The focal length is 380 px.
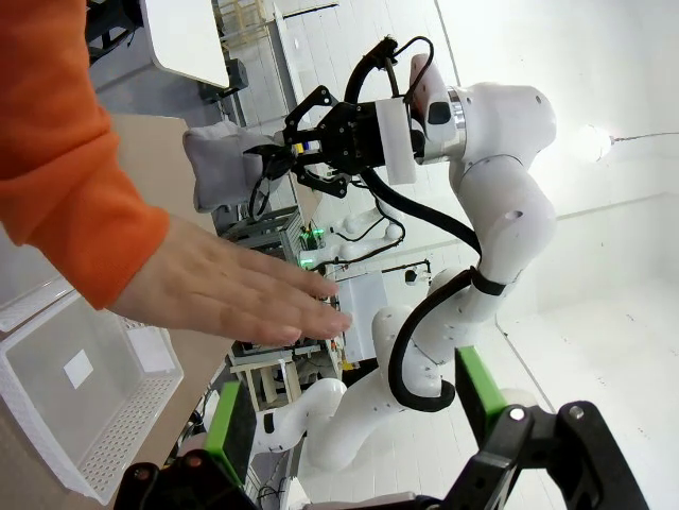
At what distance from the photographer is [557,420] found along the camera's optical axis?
9.0 centimetres

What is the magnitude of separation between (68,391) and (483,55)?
4.078m

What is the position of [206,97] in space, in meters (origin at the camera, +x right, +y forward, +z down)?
(-1.208, 3.119, -1.472)

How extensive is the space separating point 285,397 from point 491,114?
10.214 feet

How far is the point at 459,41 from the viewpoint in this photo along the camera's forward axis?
3.286 m

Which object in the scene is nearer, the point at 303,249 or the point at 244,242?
the point at 244,242

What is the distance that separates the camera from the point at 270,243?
2.592 m

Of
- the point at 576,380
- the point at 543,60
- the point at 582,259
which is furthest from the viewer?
the point at 582,259

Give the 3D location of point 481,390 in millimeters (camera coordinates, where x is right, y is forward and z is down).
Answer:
(43, 108, 40)

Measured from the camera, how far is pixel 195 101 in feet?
9.606

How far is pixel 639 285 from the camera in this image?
12.548 ft

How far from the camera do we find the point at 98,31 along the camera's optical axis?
124.4cm

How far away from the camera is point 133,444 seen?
0.412 metres

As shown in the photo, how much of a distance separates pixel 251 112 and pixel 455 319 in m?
3.597

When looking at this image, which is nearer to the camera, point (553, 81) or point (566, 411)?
point (566, 411)

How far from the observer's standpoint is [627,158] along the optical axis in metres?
3.421

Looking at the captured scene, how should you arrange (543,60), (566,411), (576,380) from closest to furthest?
(566,411) < (576,380) < (543,60)

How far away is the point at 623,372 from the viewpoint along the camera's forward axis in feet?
9.024

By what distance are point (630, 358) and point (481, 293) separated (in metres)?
3.660

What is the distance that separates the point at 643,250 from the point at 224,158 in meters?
5.147

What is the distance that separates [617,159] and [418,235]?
253.4cm

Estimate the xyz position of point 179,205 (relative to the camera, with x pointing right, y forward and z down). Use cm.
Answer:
(-36.8, 82.6, -12.6)

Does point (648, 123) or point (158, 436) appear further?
point (648, 123)
